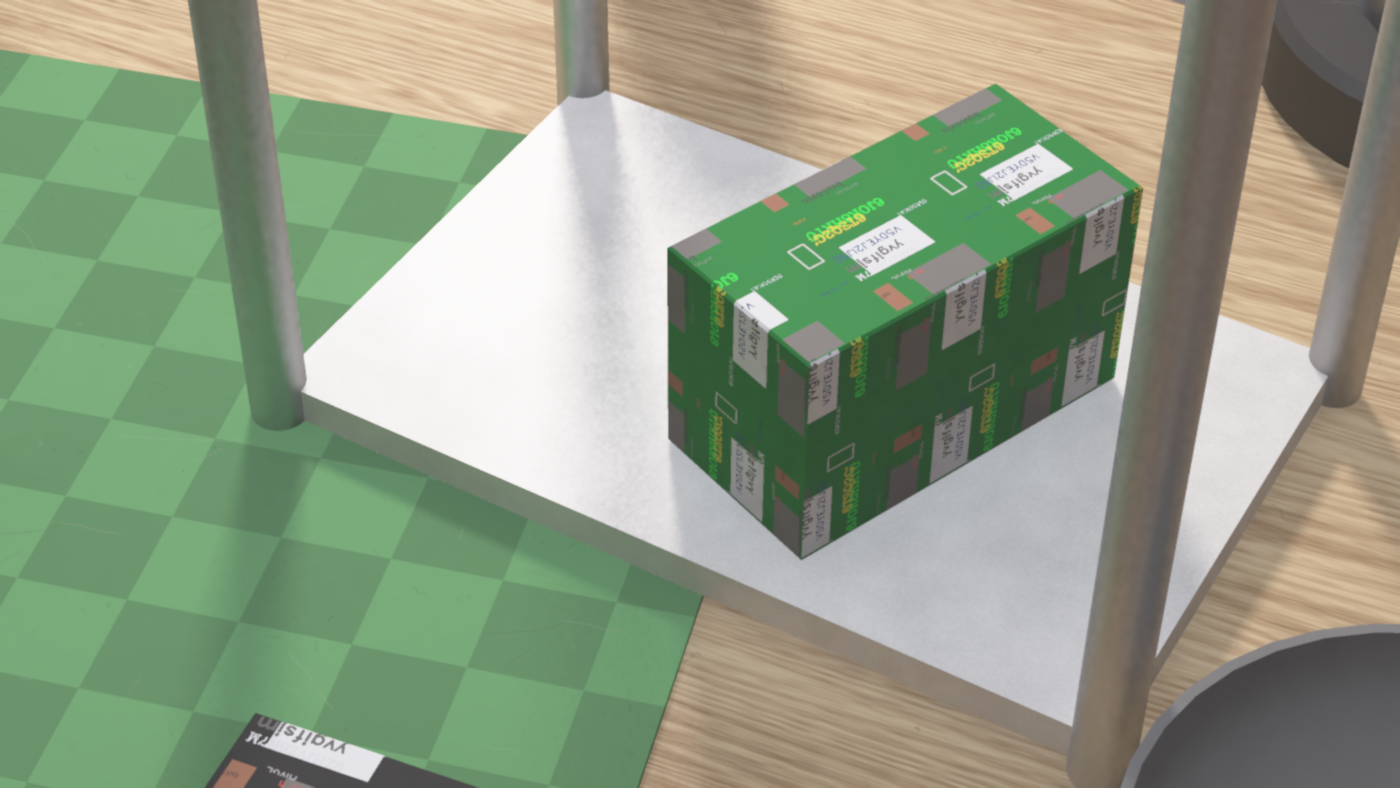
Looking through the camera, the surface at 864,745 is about 28.4 inches away.
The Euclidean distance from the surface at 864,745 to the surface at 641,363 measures 5.9 inches.
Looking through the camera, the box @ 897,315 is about 28.1 inches away.
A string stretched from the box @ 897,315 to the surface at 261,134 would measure 7.1 inches.
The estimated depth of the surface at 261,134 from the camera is 28.8 inches.
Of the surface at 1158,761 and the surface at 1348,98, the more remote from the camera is the surface at 1348,98.
